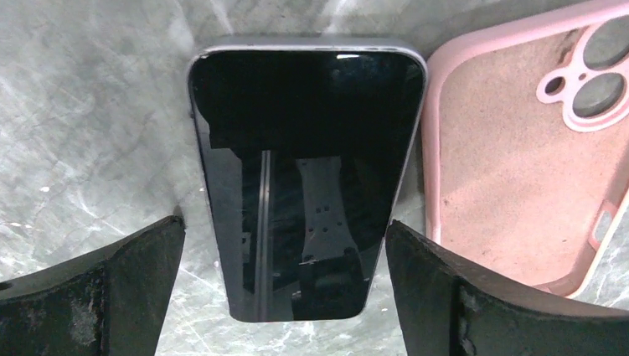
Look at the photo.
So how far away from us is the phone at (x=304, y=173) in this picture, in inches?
~5.0 inches.
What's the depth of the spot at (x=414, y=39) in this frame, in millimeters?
~110 millimeters.
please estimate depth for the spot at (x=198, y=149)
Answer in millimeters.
~117 millimeters.
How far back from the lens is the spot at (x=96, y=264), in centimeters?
~8.9 centimeters.
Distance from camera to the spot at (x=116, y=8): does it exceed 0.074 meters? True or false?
True.
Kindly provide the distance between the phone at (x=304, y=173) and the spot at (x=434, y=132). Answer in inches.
~1.8 inches.
